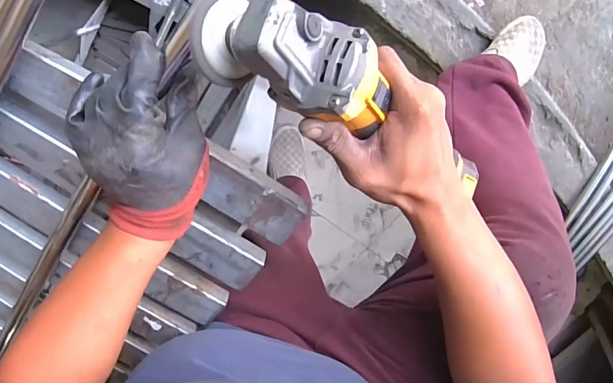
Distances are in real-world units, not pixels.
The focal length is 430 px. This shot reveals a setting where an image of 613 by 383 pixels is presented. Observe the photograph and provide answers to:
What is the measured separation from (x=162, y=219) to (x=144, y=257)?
1.53 inches

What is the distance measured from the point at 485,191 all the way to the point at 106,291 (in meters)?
0.469

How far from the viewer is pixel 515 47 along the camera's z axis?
29.75 inches

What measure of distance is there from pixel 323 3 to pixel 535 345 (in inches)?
40.01

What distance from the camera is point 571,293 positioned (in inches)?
16.37

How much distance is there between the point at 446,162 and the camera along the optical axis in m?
0.347

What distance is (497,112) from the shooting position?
2.182 ft

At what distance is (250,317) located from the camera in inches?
21.31

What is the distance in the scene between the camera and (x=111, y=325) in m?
0.331

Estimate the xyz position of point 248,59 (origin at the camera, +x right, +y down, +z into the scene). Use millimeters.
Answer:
(-33, -83, 257)

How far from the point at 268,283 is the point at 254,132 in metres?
0.230

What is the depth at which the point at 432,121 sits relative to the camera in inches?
12.32

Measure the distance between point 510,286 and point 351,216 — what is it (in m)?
1.094

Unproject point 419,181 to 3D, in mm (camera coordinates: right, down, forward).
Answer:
(93, -9, 337)

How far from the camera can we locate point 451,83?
0.741 metres

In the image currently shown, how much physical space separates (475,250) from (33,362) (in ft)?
1.279

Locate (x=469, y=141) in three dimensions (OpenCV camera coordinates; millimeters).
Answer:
(259, -78, 627)

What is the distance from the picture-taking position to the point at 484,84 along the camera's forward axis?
0.716 meters
